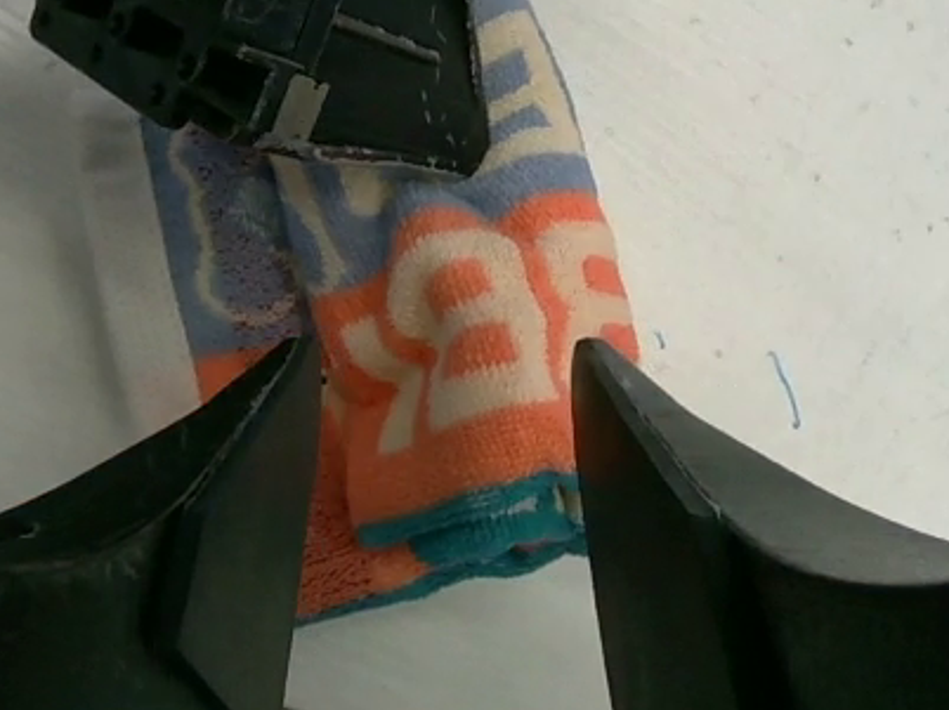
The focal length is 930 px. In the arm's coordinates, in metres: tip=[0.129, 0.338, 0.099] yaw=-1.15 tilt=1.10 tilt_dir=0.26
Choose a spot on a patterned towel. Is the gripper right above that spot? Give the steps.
Patterned towel: at (447, 293)
Spot straight below the gripper: (379, 377)
Gap right in the image ≈ 0.012 m
Gap up in the image ≈ 0.017 m
Image right, in the arm's axes = (cos(yaw), sin(yaw)) = (cos(-1.15), sin(-1.15)) = (0.408, -0.913)
Image up, in the arm's axes = (-sin(yaw), cos(yaw)) = (0.913, 0.408)
Move = gap right * image right + gap up * image up = 0.012 * (0.408, -0.913) + 0.017 * (0.913, 0.408) = (0.020, -0.004) m
New position = tip + move = (0.129, 0.338) + (0.020, -0.004) = (0.149, 0.334) m
Length of the move = sqrt(0.020^2 + (-0.004)^2) = 0.02040 m
Lined up (within 0.02 m)? 0.02040 >= 0.02, so no
